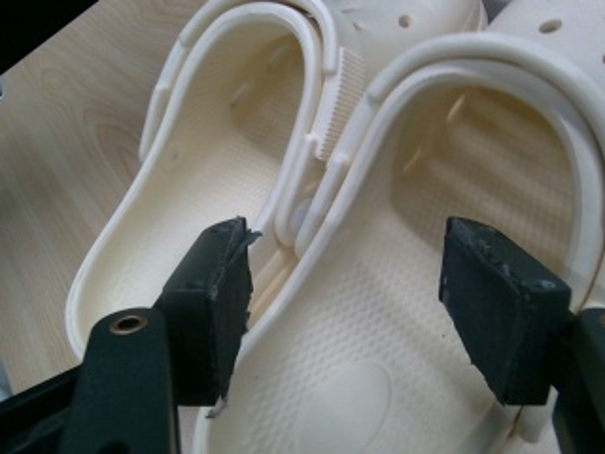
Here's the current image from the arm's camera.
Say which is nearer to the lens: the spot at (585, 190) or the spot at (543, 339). spot at (543, 339)
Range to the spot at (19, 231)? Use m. 0.281
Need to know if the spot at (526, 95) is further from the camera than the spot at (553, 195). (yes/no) No.
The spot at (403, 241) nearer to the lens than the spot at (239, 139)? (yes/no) Yes.
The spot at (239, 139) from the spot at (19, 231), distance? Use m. 0.173
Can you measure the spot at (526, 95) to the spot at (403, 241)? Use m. 0.099
